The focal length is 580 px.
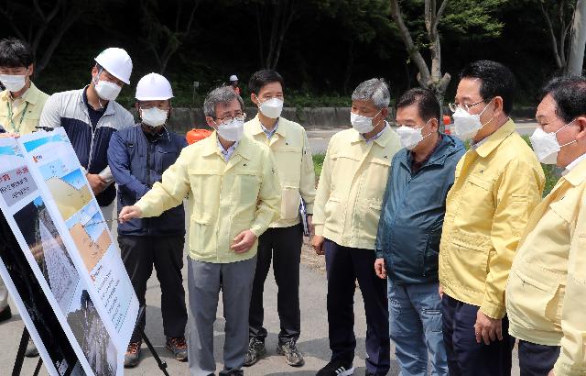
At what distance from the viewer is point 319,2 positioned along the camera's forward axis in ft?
68.0

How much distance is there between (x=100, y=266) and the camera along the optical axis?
240 centimetres

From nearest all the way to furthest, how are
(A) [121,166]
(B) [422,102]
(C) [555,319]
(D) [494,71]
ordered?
(C) [555,319] → (D) [494,71] → (B) [422,102] → (A) [121,166]

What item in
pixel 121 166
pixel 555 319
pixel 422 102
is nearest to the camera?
pixel 555 319

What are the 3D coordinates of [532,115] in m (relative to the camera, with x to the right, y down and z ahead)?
(11.52, -3.50, 27.80)

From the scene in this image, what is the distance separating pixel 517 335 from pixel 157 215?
6.68 feet

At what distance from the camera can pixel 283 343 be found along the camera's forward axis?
408 cm

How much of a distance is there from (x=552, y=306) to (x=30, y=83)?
12.8 ft

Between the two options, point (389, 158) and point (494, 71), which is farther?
point (389, 158)

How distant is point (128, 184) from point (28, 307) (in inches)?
63.5

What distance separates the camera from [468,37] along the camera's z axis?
25875mm

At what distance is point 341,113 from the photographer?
21.7m

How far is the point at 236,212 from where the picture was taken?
3314 mm

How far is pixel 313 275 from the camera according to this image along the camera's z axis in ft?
18.6

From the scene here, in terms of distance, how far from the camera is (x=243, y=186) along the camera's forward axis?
334 centimetres

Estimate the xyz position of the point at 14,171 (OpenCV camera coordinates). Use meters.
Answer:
(-1.03, -0.06, 2.14)

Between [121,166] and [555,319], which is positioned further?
[121,166]

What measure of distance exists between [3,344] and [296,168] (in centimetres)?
240

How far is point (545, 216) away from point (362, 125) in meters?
1.53

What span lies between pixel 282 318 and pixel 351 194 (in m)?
1.14

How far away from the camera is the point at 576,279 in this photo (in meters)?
1.82

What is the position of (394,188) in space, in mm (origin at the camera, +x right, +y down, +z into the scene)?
(557, 3, 3182)

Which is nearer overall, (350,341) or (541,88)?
(541,88)
